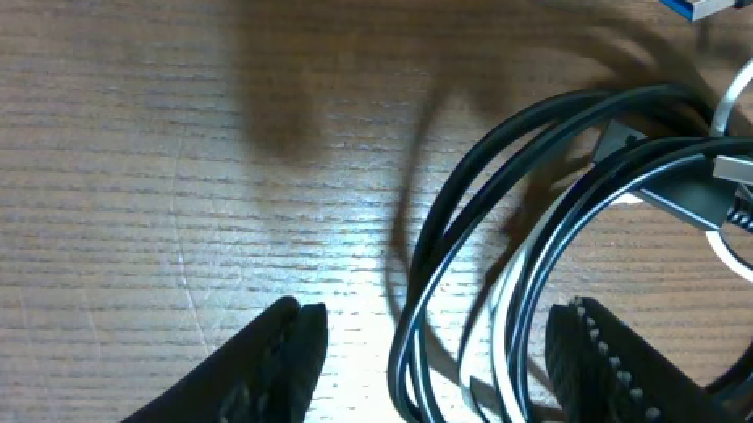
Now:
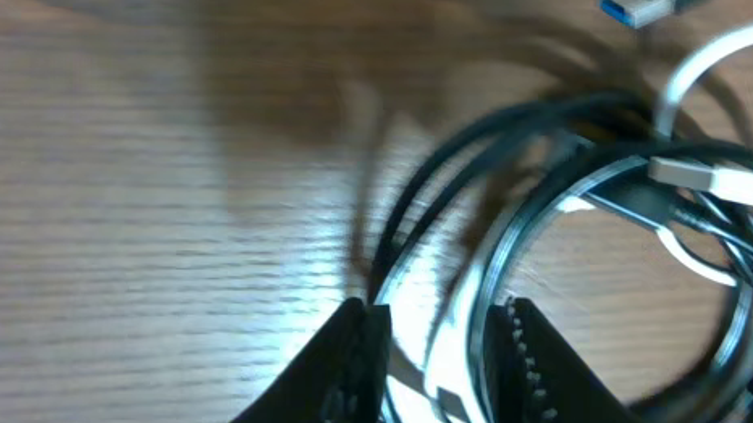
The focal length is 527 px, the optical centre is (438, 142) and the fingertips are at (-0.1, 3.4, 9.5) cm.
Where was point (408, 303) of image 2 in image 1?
[445, 291]
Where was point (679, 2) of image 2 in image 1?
out of view
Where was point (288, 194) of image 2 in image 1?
[334, 174]
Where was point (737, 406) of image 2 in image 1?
out of view
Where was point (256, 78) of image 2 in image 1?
[309, 55]
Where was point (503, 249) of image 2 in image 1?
[550, 240]
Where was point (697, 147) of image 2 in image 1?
out of view
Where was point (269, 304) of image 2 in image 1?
[309, 284]
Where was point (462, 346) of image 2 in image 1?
[501, 337]
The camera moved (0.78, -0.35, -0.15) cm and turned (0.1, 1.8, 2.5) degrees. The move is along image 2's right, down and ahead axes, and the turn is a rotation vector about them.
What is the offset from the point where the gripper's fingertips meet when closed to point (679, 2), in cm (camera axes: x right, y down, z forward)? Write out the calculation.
Same point in image 1: out of view, so can't triangulate
Depth by eye ~ 12.0 cm
Right of the camera = (x - centre x) * depth / focal length = (679 - 438) * 12.0 / 527 = 5.5 cm
Down from the camera = (y - centre y) * depth / focal length = (2 - 142) * 12.0 / 527 = -3.2 cm
Offset = (right, down, depth) - fingertips = (5.5, -3.2, 12.0) - (-0.1, 3.4, 9.5) = (5.6, -6.6, 2.5) cm
Would closing now pinch that exact spot? no
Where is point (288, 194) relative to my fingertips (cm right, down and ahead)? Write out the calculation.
Same point in image 1: (334, 174)
Lens distortion: small
Corrected for the turn = (334, 174) rotated by (-0.1, -1.8, -2.5) degrees = (318, 180)
Disparity in x = 318 - 288 = 30 px
Pixels from centre = 318 - 438 = -120 px
Depth = (focal length * move right - pixels from centre * move ahead) / disparity = (527 * 0.78 - (-120) * (-0.15)) / 30 = (411.06 - 18) / 30 = 393.06 / 30 = 13.1 cm
Right of the camera = (x - centre x) * depth / focal length = (288 - 438) * 13.1 / 527 = -3.7 cm
Down from the camera = (y - centre y) * depth / focal length = (194 - 142) * 13.1 / 527 = 1.3 cm
Offset = (right, down, depth) - fingertips = (-3.7, 1.3, 13.1) - (-0.1, 3.4, 9.5) = (-3.6, -2.1, 3.6) cm
Would closing now pinch that exact spot? no
